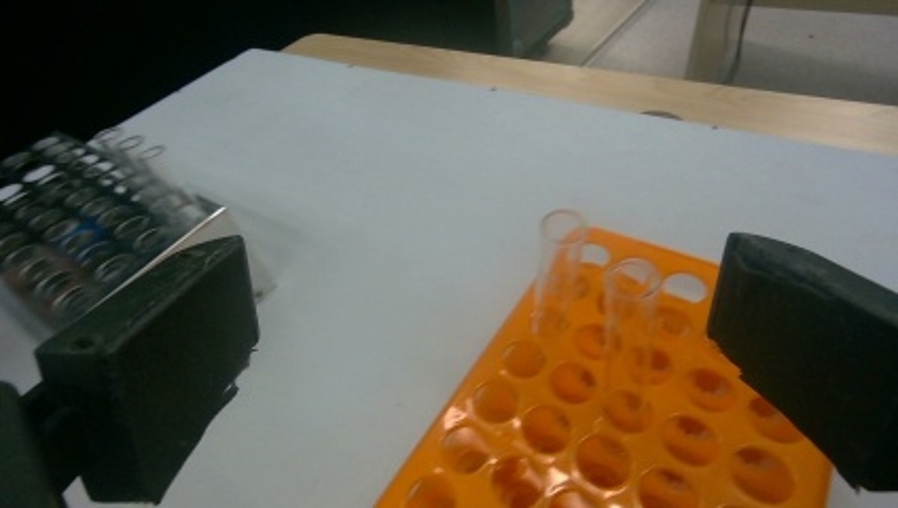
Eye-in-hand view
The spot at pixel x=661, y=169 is 0.0 centimeters above the table.
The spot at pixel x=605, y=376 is 4.9 centimeters above the table.
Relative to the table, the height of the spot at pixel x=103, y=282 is 7.3 centimeters.
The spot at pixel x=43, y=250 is 7.3 centimeters above the table.
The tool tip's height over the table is 13.8 centimeters.
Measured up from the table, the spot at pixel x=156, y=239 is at 7.3 centimeters.
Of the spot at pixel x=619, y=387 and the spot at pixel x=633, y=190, the spot at pixel x=633, y=190 is lower.
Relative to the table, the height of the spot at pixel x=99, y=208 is 7.4 centimeters.
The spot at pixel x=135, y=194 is 7.3 centimeters above the table.
